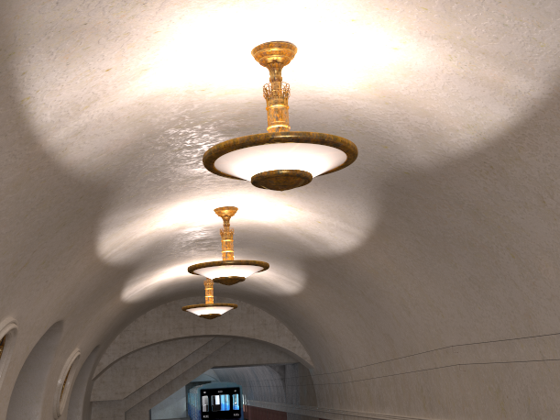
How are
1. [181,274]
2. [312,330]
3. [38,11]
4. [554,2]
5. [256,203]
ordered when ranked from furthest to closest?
[312,330] > [181,274] > [256,203] > [554,2] > [38,11]

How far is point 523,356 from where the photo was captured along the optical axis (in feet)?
26.5

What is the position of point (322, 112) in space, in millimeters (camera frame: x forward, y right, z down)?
(6620, 342, -790)

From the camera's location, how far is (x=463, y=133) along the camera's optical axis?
618 centimetres

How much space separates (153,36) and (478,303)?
16.9ft

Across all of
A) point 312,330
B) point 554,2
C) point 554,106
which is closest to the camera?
point 554,2

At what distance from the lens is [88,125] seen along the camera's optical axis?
5683 mm

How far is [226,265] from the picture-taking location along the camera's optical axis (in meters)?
9.53

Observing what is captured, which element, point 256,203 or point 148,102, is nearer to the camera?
point 148,102

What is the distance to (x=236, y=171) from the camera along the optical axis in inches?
205

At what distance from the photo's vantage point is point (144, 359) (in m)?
19.7

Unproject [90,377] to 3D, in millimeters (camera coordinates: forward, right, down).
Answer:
(18148, -4260, 3757)

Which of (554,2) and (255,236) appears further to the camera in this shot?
(255,236)

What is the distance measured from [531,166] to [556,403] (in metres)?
2.77

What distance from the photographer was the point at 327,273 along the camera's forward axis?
41.2 ft

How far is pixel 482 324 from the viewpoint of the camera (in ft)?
28.8

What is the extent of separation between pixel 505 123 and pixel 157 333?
47.5ft

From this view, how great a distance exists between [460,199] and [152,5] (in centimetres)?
378

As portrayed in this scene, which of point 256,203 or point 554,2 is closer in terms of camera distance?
point 554,2

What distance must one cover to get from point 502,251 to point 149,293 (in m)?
10.0

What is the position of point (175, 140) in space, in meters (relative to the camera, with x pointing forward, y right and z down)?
(6.97, -0.89, -0.59)

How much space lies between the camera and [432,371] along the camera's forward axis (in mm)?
10975

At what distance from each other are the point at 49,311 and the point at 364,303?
192 inches
